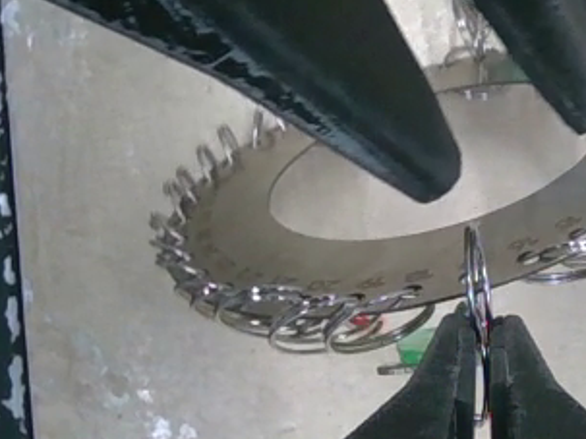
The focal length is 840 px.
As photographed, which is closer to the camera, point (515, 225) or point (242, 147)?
point (515, 225)

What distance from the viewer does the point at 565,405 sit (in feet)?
0.32

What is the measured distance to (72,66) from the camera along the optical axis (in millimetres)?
292

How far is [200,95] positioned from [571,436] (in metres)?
0.22

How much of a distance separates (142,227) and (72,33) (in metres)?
0.07

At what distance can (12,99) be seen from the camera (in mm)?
293

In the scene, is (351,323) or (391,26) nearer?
(391,26)

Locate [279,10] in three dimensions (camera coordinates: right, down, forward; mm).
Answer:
(-1, -23, 95)

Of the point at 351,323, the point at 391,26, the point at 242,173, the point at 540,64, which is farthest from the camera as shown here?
the point at 242,173

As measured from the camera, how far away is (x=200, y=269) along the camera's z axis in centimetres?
19.4

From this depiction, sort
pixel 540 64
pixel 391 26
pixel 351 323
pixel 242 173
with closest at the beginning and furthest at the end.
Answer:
pixel 540 64, pixel 391 26, pixel 351 323, pixel 242 173

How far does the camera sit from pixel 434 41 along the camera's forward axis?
0.902 feet

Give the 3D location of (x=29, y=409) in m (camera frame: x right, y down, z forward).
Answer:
(-0.079, 0.059, 0.283)

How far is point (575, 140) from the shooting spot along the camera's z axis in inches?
10.42

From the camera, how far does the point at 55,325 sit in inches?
11.19

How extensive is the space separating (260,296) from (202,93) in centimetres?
12.7

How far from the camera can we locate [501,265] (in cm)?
15.4

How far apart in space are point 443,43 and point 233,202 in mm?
89

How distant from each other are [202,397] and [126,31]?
0.652 ft

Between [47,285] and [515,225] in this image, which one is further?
[47,285]

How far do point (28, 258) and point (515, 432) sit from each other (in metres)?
0.23

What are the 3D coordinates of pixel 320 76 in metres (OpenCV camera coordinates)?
(0.003, -0.016, 0.098)

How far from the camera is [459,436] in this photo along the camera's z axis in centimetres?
9.2
